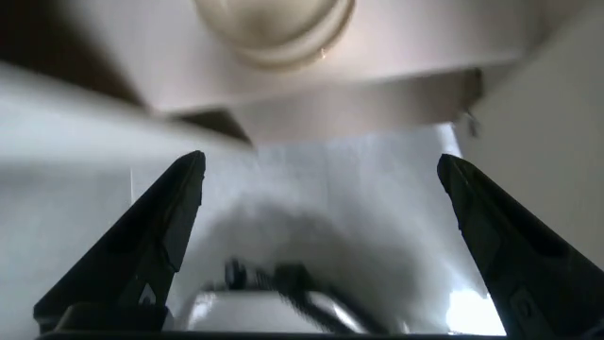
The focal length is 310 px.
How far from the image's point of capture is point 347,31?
322 mm

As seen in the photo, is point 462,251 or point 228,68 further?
point 462,251

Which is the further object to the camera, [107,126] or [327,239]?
[327,239]

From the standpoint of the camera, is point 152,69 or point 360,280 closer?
point 152,69

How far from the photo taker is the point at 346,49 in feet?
1.050

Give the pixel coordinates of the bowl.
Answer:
(273, 23)

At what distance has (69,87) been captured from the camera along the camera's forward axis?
28.7 centimetres

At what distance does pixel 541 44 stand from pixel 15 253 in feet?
2.836

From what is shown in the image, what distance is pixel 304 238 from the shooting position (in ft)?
2.446

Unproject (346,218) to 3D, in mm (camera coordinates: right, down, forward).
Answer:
(105, 116, 721)

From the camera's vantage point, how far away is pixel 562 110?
0.249m

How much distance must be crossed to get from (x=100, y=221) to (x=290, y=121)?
0.550 m

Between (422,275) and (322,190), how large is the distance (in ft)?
0.945

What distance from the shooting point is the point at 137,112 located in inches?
14.00

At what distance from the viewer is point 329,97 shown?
0.598 meters

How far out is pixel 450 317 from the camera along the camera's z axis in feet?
2.193

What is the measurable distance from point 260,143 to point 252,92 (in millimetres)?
296

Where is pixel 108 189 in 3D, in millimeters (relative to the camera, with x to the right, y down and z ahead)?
(-495, 54, 794)
